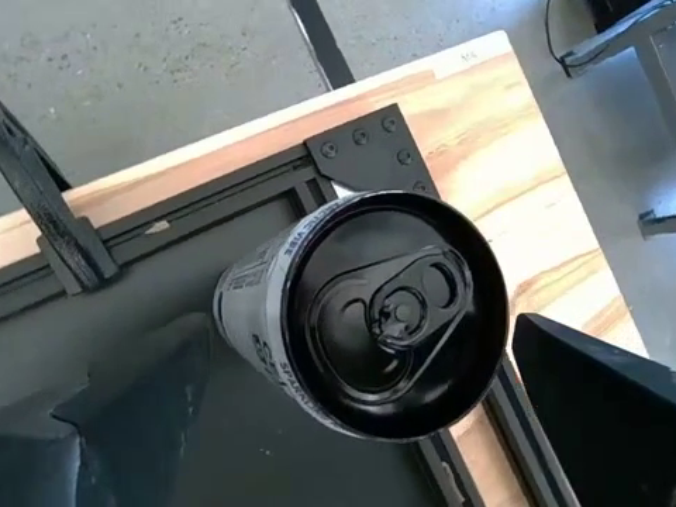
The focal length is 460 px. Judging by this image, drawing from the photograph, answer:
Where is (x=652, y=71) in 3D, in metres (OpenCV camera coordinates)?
(0.915, -0.532, 1.352)

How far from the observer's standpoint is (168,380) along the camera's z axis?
3.20 inches

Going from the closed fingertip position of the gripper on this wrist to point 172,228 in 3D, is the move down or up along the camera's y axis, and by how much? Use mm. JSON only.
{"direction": "up", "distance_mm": 31}

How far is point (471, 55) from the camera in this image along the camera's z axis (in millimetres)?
318

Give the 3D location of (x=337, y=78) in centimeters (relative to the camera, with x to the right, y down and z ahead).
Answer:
(-0.3, -45.7, 119.1)

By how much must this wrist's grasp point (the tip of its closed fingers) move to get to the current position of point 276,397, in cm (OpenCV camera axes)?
(-4.0, 6.0, 13.9)

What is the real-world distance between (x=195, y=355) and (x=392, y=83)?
24.7 centimetres

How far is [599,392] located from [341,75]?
122.0cm

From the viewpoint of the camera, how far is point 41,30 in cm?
94.9

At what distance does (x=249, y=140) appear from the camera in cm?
25.2

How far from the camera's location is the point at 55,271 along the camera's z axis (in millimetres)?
195

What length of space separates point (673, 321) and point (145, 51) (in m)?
1.852

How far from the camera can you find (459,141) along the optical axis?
0.305 m

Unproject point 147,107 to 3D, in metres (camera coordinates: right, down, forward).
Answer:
(-0.435, -0.332, 1.019)

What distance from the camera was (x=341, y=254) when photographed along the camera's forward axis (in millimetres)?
100

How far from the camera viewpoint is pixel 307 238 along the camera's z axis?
9.7 centimetres

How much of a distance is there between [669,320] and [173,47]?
5.842ft

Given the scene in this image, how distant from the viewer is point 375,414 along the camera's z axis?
98 millimetres

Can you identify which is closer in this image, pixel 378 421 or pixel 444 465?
pixel 378 421

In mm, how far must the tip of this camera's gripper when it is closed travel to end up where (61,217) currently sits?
150

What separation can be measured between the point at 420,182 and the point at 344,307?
18.1 cm

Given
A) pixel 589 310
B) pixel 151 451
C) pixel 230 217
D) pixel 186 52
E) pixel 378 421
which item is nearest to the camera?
pixel 151 451

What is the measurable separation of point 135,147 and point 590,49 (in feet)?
4.539

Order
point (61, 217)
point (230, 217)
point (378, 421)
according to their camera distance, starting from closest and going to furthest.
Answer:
point (378, 421) → point (61, 217) → point (230, 217)

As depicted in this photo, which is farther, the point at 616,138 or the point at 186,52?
the point at 616,138

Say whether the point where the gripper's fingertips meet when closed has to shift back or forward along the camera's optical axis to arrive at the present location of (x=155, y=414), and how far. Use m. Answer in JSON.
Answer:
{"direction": "back", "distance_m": 0.032}

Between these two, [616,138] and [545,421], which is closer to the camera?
[545,421]
